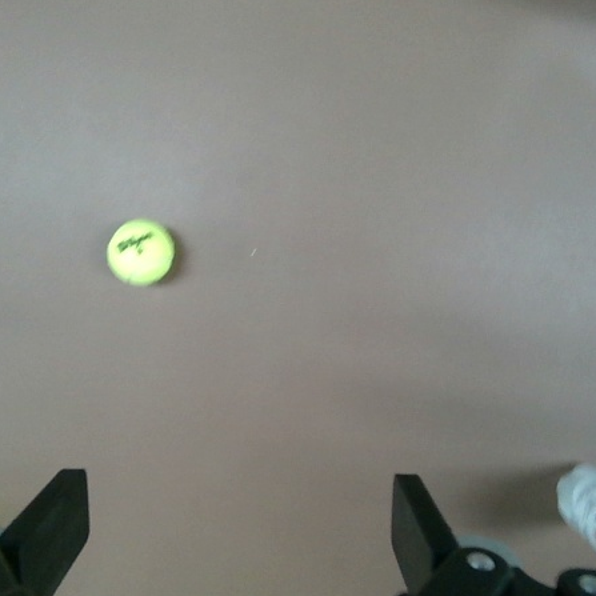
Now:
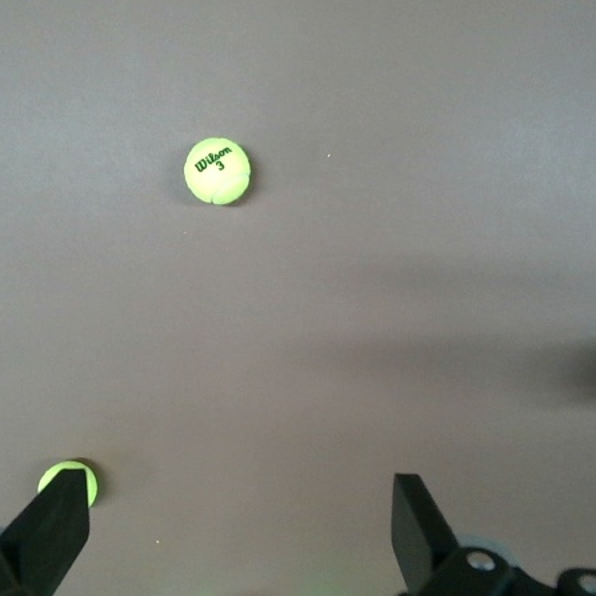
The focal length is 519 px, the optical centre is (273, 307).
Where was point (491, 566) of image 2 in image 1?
on the gripper
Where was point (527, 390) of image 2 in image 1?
hidden
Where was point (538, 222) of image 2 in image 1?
[449, 345]
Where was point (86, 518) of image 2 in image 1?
on the gripper
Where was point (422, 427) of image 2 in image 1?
[313, 530]
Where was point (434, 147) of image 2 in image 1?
[356, 259]
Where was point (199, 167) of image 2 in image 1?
[120, 247]
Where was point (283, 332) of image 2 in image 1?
[187, 414]
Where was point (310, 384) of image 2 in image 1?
[207, 470]
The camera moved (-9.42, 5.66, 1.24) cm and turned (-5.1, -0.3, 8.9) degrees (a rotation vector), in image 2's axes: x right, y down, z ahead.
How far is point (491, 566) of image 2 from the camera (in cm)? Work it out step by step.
In image 1: it moves with the camera, so can't triangulate
Depth ≈ 10.2 cm
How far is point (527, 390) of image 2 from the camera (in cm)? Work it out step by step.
In image 1: hidden, so can't triangulate
Depth ≈ 63.0 cm
